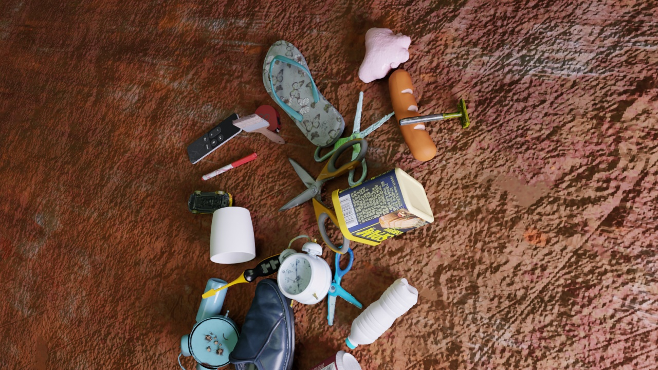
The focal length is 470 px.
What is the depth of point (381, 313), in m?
0.701
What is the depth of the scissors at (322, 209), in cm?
81.3
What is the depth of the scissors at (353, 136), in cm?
82.0
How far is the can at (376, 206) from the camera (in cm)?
70.4
